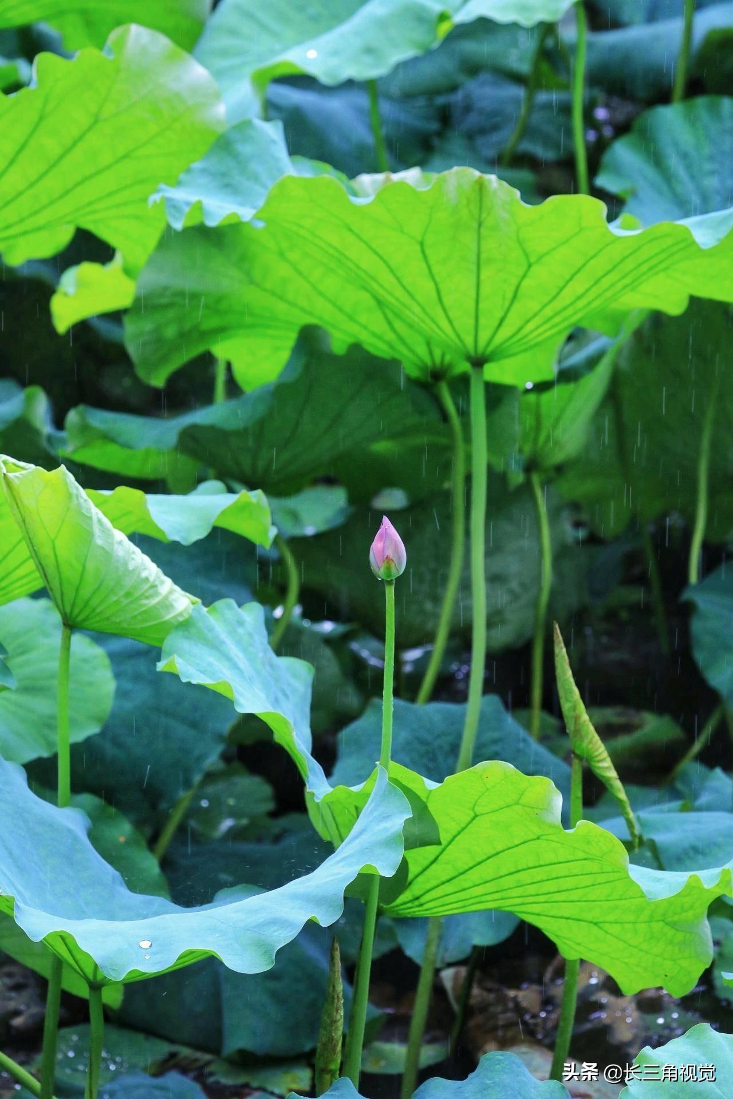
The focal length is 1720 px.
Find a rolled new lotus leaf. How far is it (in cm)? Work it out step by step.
Pixel: (588, 734)
Endpoints: (555, 624), (637, 846)
Size in the image = sqrt((637 - 555)**2 + (846 - 624)**2) = 237 px
Real size ~ 26.1 cm
Depth = focal length * real size / size in the image = 1720 * 26.1 / 237 = 189.4 cm
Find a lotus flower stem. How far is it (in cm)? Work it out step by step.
Pixel: (388, 570)
Endpoints: (357, 1085), (393, 526)
Size in the image = sqrt((393 - 357)**2 + (1085 - 526)**2) = 560 px
Real size ~ 56.6 cm
Depth = focal length * real size / size in the image = 1720 * 56.6 / 560 = 173.8 cm
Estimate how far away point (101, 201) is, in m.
2.52
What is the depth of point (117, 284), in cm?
277.5
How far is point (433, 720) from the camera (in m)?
2.42
